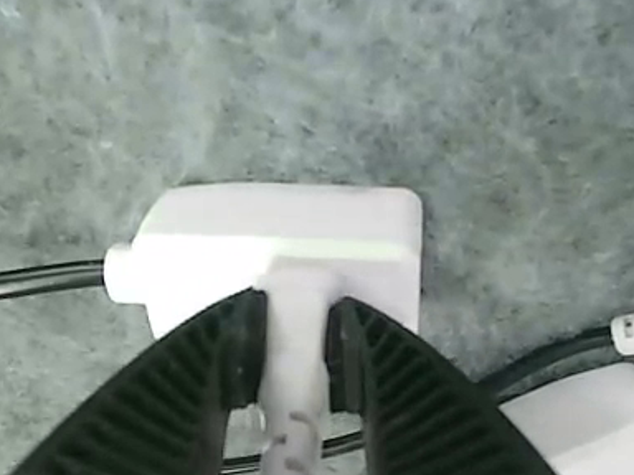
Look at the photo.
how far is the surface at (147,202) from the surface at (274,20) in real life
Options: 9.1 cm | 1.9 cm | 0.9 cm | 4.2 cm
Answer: 4.2 cm
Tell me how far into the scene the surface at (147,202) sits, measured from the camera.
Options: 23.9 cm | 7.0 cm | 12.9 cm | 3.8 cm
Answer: 12.9 cm
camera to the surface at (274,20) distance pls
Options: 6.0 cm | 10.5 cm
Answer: 10.5 cm
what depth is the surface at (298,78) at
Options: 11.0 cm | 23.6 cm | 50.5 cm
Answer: 11.0 cm
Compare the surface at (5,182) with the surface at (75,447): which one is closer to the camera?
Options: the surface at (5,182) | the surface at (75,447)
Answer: the surface at (75,447)
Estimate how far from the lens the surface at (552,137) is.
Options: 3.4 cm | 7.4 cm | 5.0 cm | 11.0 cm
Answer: 11.0 cm
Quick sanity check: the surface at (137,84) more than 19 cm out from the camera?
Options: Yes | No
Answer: No
